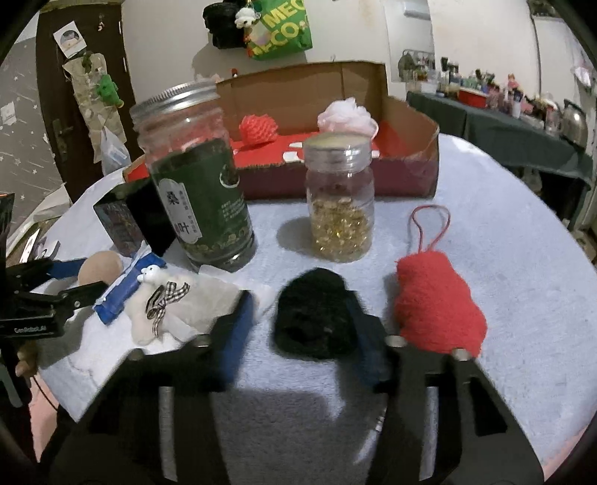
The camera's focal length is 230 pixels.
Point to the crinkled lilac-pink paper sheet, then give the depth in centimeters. Crinkled lilac-pink paper sheet not visible.
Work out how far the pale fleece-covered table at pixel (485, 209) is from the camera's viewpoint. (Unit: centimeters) 16.6 cm.
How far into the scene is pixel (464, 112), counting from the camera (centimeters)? 52.1 cm.
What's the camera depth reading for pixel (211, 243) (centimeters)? 13.6 cm.
